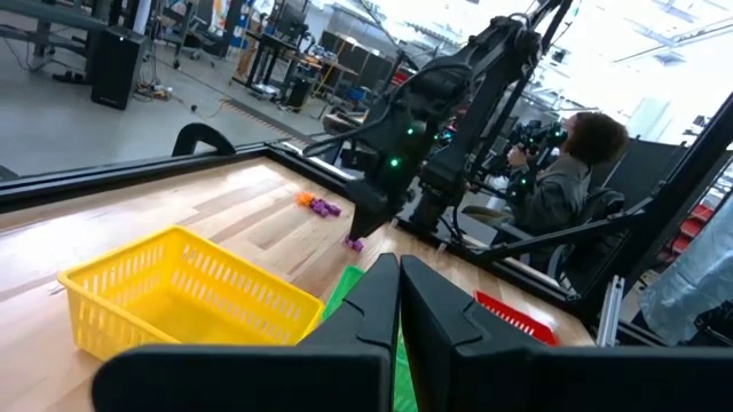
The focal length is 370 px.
1. lateral/vertical alignment correction for the yellow basket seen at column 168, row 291
(in metres) Answer in a sentence.
Move 0.187 m left and 0.124 m down to align with the yellow basket.
2. What forward advance puts the fingertips level with the yellow basket (metres)? Tell me briefly.
0.184 m along the approach axis.
